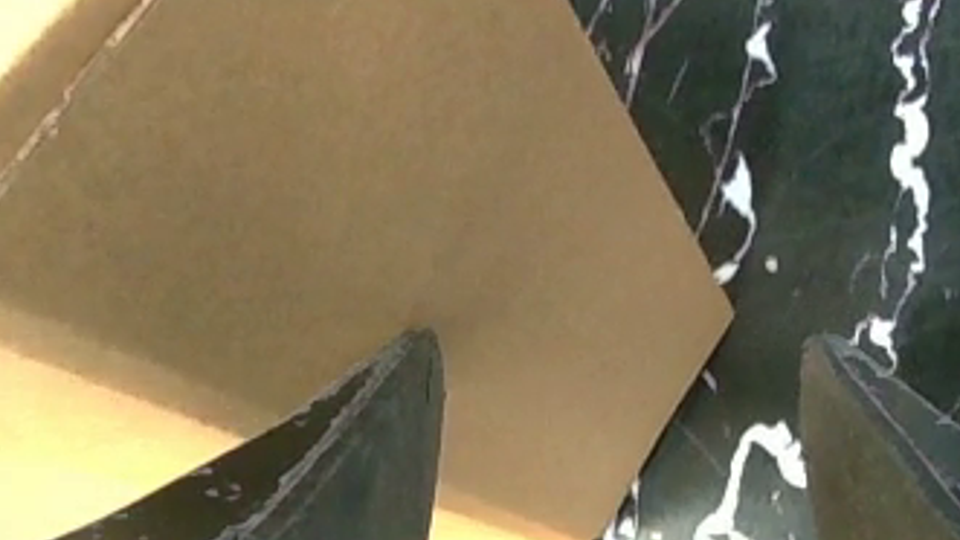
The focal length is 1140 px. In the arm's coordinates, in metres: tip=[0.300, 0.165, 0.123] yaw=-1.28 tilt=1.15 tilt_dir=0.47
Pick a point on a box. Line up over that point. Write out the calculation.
Box: pixel (140, 33)
Where the gripper would land: (805, 405)
Gap right in the picture ≈ -0.013 m
Gap up in the picture ≈ 0.020 m
Picture right, in the arm's axes = (cos(yaw), sin(yaw)) = (cos(-1.28), sin(-1.28)) = (0.287, -0.958)
Picture up, in the arm's axes = (-sin(yaw), cos(yaw)) = (0.958, 0.287)
Move = gap right × picture right + gap up × picture up = -0.013 × (0.287, -0.958) + 0.020 × (0.958, 0.287) = (0.015, 0.018) m
Target = tip + move = (0.300, 0.165) + (0.015, 0.018) = (0.315, 0.183) m
Distance to move = √(0.015² + 0.018²) = 0.023 m
Already lined up (within 0.02 m)? 0.023 ≥ 0.02, so no
